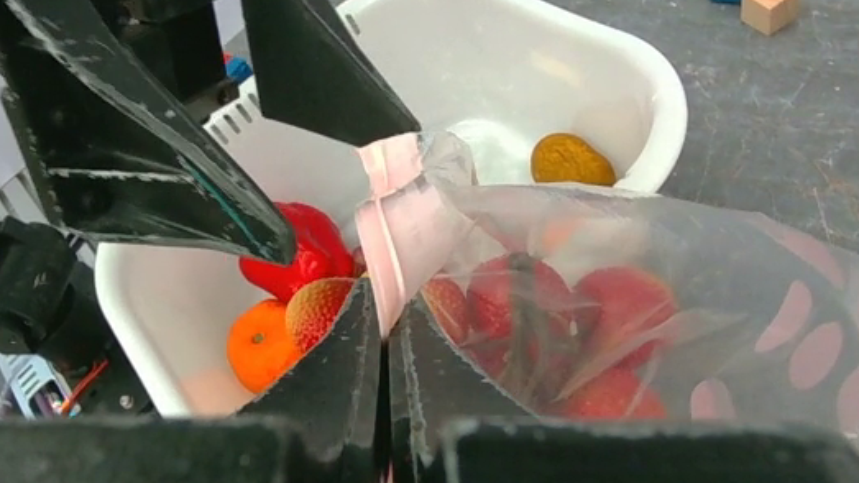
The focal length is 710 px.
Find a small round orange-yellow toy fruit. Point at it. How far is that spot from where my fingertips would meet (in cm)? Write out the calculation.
Where the fingertips would meet: at (386, 291), depth ≈ 15.0 cm
Small round orange-yellow toy fruit: at (569, 160), depth ≈ 50.1 cm
Forward = object depth - fingertip depth = 50.1 - 15.0 = 35.1 cm
Right of the fingertips ≈ 12.5 cm
Down from the fingertips ≈ -5.3 cm
Straight-line distance = √(forward² + right² + down²) = √(35.1² + 12.5² + (-5.3)²) = 37.6 cm
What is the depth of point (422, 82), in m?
0.580
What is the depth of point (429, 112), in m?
0.600
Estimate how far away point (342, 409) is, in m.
0.080
